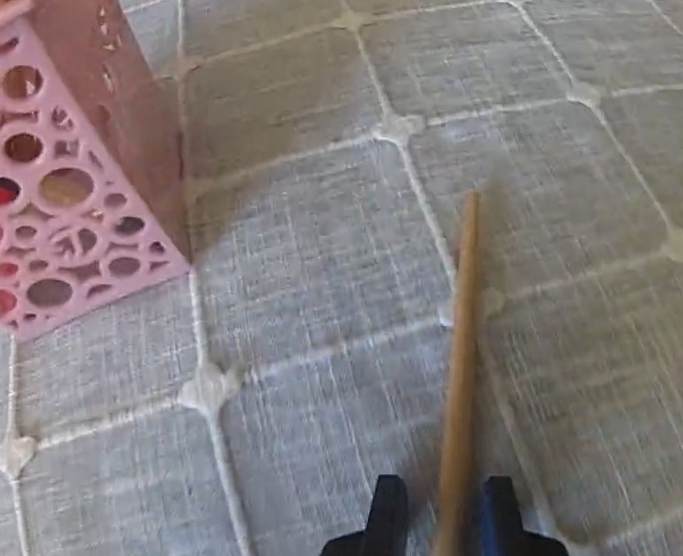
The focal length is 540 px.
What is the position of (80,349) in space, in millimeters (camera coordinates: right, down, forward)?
(-82, 19, 154)

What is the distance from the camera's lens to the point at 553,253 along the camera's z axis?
0.147 m

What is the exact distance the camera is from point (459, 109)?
17.9 centimetres

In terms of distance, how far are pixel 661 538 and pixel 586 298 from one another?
0.226 ft

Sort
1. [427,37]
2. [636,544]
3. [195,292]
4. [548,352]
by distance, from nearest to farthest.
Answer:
1. [636,544]
2. [548,352]
3. [195,292]
4. [427,37]

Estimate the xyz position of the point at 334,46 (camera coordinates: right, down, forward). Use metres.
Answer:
(-0.006, -0.093, 0.204)

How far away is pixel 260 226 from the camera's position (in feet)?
0.540

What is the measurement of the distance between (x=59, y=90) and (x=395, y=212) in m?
0.101

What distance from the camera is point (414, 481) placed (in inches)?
4.79

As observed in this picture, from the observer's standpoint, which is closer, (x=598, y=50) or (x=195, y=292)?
(x=195, y=292)

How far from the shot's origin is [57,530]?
12.8 centimetres

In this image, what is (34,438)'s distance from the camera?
0.142 metres

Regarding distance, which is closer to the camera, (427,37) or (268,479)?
(268,479)

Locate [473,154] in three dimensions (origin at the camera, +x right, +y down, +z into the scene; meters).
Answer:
(0.041, -0.040, 0.168)

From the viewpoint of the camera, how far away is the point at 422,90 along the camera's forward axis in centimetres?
18.6

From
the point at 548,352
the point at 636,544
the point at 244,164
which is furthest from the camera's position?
the point at 244,164

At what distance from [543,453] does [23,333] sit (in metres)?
0.160

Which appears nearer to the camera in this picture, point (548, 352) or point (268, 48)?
point (548, 352)

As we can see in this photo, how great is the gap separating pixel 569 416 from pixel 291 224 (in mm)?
96

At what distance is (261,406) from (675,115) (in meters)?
0.176

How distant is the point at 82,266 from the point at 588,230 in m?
0.148

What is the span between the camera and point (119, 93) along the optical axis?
128 millimetres

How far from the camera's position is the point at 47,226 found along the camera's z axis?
0.126 m
